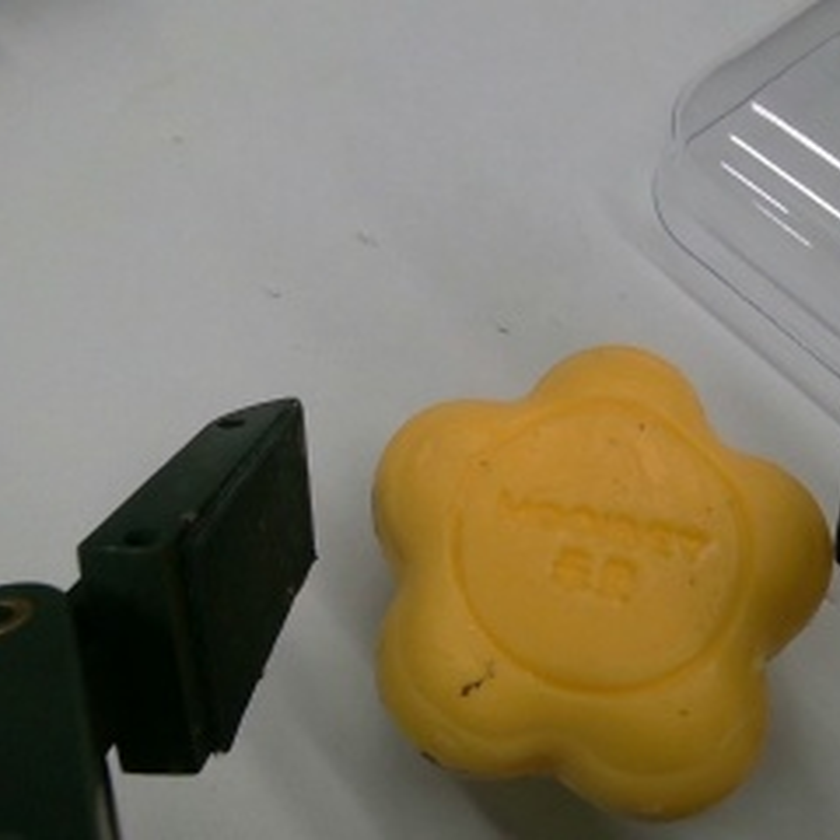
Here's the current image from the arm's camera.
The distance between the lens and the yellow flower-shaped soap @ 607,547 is 96 millimeters.
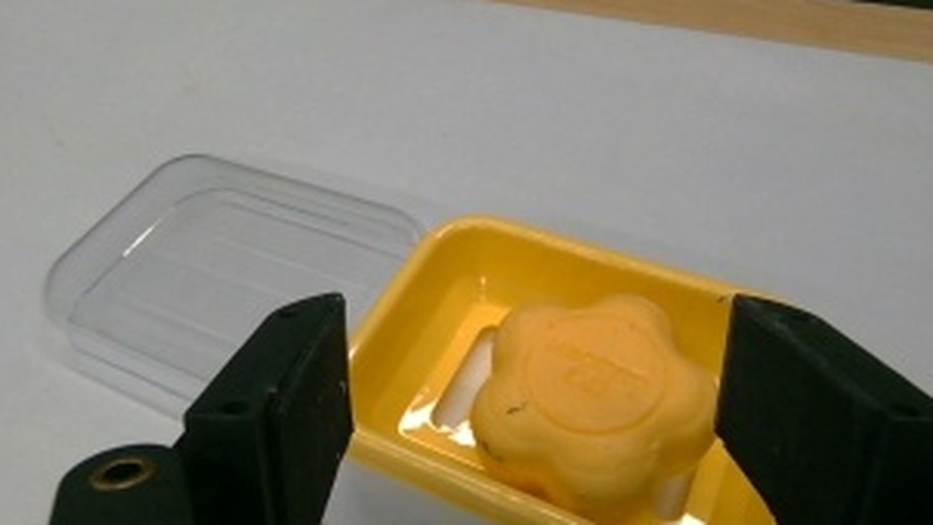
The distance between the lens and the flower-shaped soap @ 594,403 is 167 millimeters.
